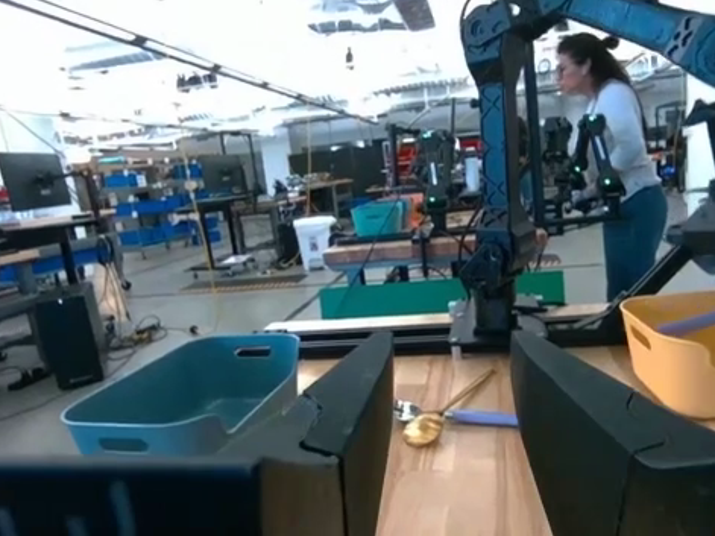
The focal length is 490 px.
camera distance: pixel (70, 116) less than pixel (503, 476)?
no
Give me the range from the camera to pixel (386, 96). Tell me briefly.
Approximately 5.18 m.
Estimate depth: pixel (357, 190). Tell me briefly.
Estimated at 5.42 m.
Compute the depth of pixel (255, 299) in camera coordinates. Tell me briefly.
Somewhere near 4.76 m.
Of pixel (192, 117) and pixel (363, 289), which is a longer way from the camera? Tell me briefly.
I'd go with pixel (192, 117).
